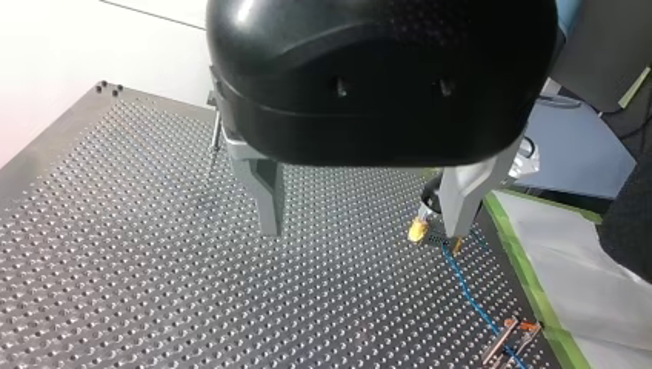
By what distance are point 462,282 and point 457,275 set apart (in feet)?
0.09

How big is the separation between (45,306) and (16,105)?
0.79 m

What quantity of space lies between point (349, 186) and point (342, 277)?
0.843 feet

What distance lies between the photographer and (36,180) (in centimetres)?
63.3

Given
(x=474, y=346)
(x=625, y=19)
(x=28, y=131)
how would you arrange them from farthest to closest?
(x=625, y=19) > (x=28, y=131) > (x=474, y=346)

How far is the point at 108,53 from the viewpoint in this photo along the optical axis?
1022 mm

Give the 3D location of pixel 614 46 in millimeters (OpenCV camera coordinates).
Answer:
(837, -450, 1385)

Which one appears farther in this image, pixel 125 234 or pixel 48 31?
pixel 48 31

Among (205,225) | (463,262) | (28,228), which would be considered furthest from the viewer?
(463,262)

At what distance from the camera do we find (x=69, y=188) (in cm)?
64.2

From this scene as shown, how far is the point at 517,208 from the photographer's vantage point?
102.3 centimetres

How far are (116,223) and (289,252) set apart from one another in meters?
0.23

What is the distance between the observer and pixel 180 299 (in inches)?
21.27

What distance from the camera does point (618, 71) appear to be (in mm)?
1381

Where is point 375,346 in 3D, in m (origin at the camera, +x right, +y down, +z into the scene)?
(0.054, 0.179, 0.566)

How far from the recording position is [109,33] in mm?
1001

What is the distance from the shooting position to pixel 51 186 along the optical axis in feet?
2.07

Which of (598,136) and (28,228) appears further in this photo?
(598,136)

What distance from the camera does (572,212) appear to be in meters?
1.09

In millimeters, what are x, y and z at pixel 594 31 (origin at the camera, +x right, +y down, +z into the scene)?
(806, -514, 1435)

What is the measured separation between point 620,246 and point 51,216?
1057 millimetres

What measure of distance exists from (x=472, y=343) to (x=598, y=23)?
124.5cm

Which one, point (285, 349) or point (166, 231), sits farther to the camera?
point (166, 231)
